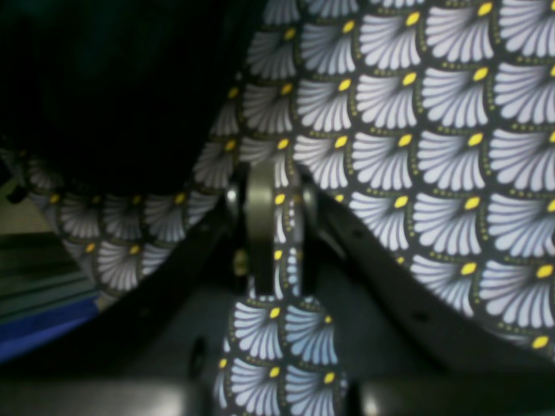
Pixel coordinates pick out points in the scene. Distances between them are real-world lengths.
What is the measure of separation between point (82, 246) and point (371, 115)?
172 mm

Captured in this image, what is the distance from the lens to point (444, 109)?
137 millimetres

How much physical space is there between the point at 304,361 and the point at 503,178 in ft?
0.40

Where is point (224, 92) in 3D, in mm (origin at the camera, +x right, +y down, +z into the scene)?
(-27, -60, 164)

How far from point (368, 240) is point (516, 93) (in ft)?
0.35

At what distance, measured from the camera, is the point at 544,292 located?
0.13 m

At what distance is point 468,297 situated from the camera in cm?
13.2

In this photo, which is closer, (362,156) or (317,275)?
(317,275)

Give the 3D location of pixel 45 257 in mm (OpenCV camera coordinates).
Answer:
(-220, 47, 302)

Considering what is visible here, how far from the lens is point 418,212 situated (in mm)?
139

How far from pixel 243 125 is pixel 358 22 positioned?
7.3cm

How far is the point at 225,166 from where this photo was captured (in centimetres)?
16.4

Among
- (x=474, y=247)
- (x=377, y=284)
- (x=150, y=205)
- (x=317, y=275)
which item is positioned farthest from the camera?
(x=150, y=205)

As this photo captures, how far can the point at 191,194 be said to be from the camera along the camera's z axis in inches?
6.67

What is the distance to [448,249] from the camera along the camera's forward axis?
0.443 feet

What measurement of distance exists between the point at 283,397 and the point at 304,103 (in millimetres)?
144

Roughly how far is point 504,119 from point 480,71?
23 mm

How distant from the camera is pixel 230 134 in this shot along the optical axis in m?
0.16

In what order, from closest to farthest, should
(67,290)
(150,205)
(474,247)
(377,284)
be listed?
(377,284) < (474,247) < (150,205) < (67,290)

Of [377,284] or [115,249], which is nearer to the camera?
[377,284]

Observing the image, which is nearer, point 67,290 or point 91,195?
point 91,195

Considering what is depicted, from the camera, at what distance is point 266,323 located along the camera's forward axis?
0.16 m

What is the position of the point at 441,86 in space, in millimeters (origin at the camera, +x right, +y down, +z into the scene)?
(72, -53, 137)
